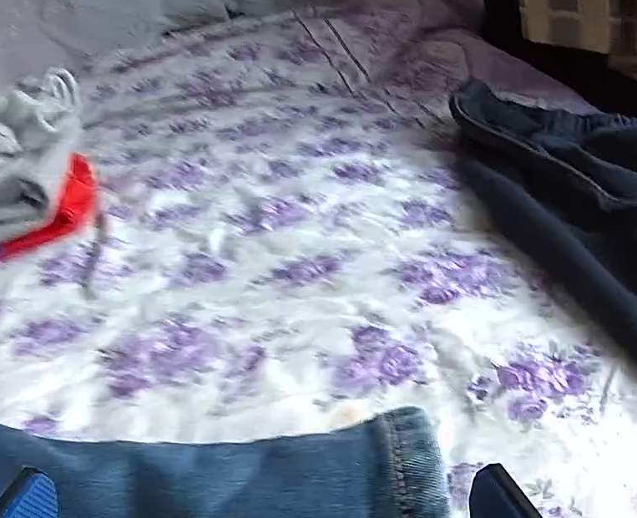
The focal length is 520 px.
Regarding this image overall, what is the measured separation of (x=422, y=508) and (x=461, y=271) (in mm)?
186

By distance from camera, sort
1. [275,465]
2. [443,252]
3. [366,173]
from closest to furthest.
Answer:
[275,465] → [443,252] → [366,173]

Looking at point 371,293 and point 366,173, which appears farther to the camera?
point 366,173

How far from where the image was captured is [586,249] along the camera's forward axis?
26.4 centimetres

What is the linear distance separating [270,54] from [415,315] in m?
0.632

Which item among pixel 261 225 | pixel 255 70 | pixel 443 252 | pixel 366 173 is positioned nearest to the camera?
pixel 443 252

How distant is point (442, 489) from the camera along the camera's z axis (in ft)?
0.413

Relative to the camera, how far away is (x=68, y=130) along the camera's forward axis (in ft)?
1.454

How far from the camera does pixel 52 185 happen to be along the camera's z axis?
400 millimetres

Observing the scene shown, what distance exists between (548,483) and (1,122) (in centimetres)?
48.2

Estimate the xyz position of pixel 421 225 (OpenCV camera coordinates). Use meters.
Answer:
(0.071, -0.024, 0.350)

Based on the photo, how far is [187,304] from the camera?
0.297 m

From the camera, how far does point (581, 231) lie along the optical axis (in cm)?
29.5

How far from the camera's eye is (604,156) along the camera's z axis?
385 mm

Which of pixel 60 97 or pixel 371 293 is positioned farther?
pixel 60 97

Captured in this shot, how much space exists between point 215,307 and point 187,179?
0.794 feet

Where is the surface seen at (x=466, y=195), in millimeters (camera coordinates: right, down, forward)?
(115, -51, 388)

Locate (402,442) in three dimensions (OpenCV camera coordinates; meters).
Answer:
(0.025, 0.053, 0.142)

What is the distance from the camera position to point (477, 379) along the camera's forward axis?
8.22 inches

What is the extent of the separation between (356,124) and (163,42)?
1.361 ft

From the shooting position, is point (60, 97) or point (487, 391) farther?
point (60, 97)

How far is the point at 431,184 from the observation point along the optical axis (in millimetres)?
416

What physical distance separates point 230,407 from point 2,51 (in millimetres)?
897
